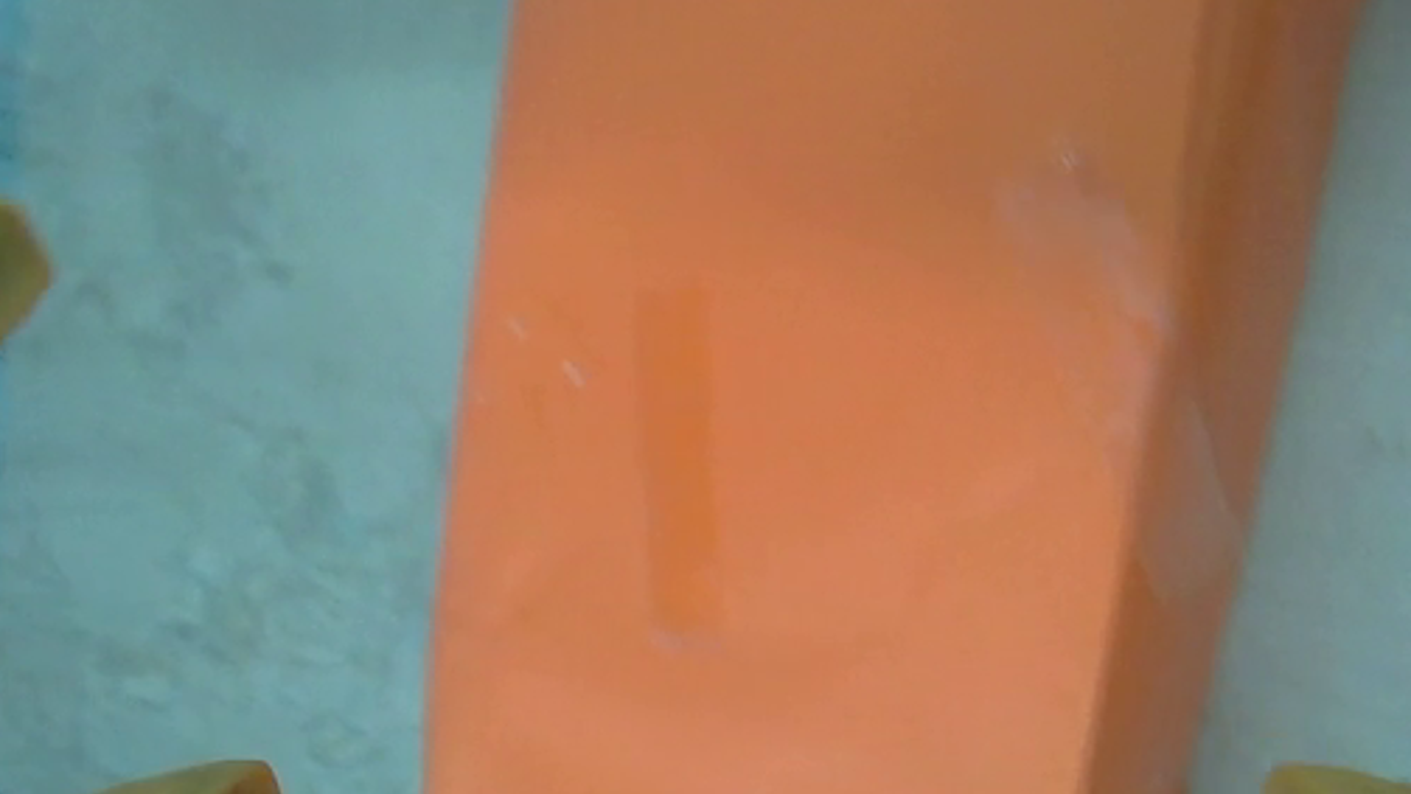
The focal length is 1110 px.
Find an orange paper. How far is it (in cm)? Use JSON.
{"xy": [929, 60], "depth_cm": 16.9}
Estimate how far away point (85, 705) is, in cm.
52.6
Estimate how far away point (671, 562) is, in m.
0.201
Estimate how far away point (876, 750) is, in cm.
17.4
